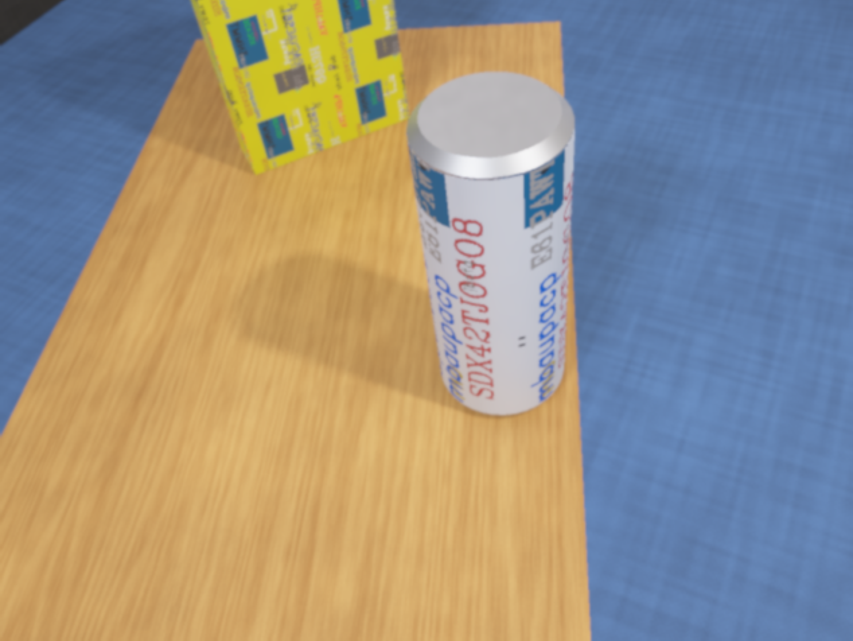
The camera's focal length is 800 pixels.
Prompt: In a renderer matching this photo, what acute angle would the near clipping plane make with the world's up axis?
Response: 49°

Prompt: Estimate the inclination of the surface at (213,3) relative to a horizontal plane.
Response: 90°

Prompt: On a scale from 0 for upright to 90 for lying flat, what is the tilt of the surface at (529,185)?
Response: 0°

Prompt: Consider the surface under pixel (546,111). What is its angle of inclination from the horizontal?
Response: 0°

